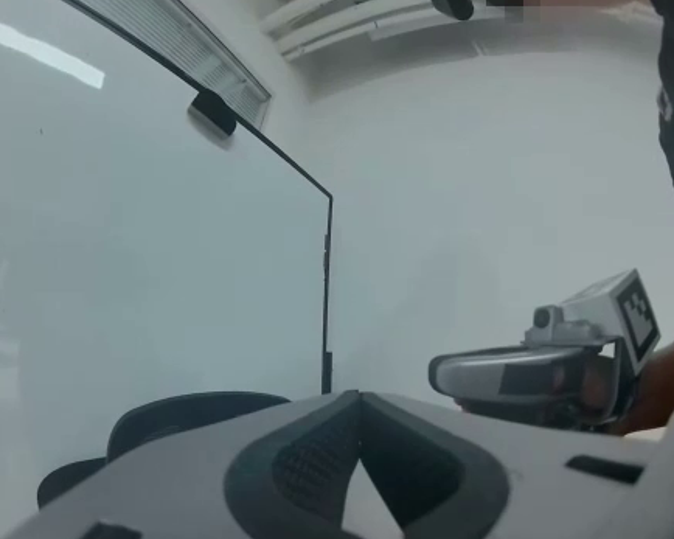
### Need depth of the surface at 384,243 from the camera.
96.8 centimetres.

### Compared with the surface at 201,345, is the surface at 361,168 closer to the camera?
No.

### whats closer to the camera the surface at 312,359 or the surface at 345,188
The surface at 312,359.

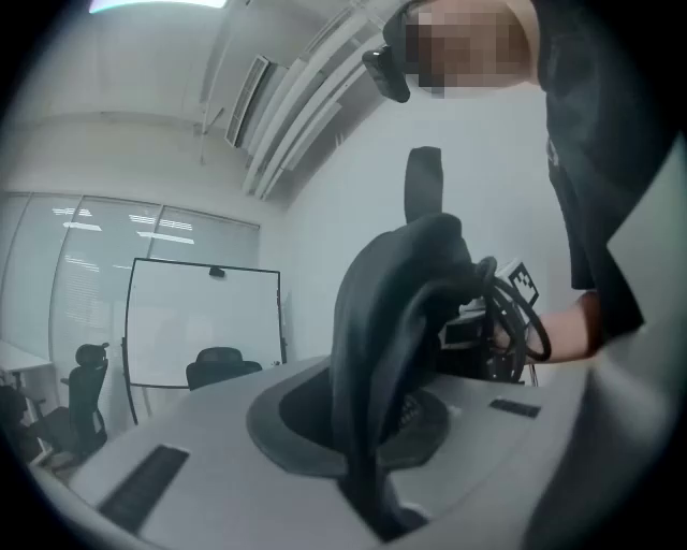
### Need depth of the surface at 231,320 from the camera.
107.5 centimetres.

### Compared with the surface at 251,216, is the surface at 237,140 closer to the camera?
Yes.

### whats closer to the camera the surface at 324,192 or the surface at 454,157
The surface at 454,157.

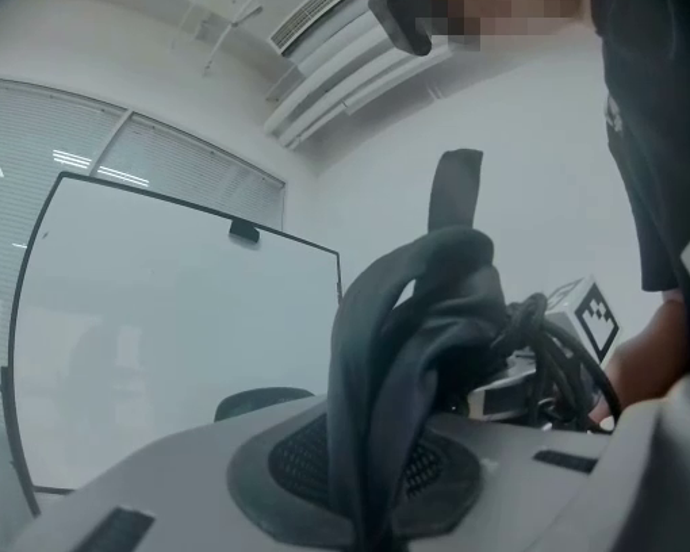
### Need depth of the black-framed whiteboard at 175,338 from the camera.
49.1 centimetres.

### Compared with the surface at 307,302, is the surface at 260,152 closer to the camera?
No.

